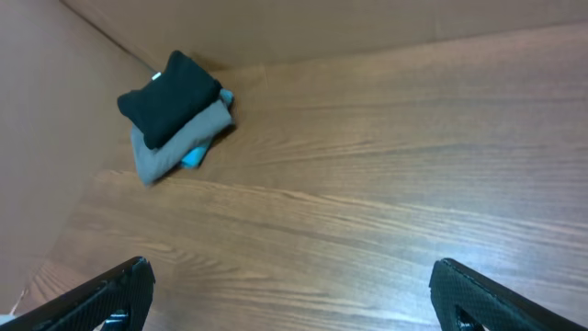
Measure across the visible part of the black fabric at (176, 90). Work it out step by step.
Real size ≈ 21.4 cm
Endpoints: (136, 125), (202, 69)
Size in pixels = √((202 - 136)² + (125 - 69)²) = 87 px
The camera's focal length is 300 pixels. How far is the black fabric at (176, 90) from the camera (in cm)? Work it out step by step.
Depth = focal length · real size / size in pixels = 300 · 21.4 / 87 = 73.8 cm
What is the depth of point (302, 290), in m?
0.486
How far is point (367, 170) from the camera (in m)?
0.544
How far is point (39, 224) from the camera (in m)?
0.829
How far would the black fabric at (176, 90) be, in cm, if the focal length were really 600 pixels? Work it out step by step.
Depth = focal length · real size / size in pixels = 600 · 21.4 / 87 = 147.6 cm
